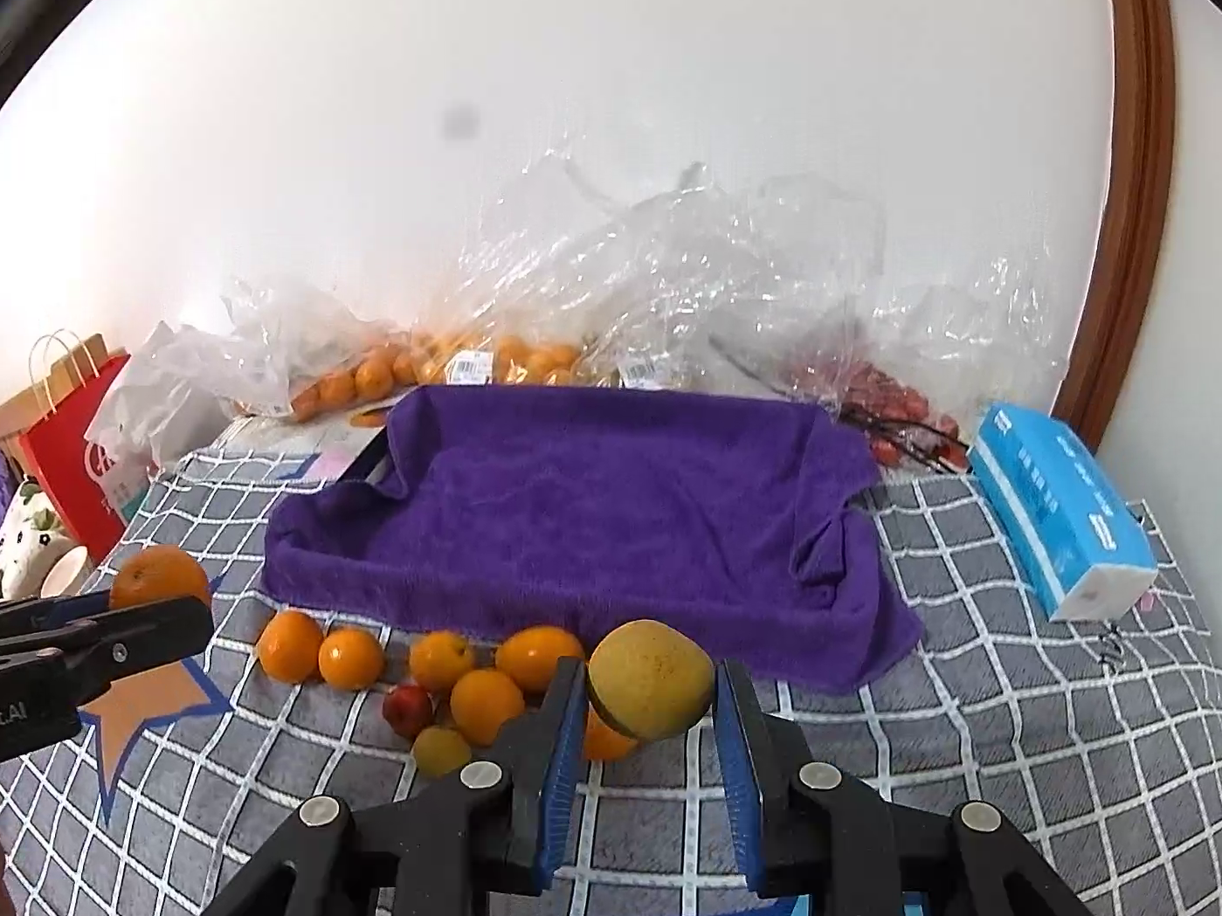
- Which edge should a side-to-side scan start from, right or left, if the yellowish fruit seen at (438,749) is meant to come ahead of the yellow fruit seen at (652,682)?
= left
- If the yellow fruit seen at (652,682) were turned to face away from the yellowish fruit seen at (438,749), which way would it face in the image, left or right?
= right
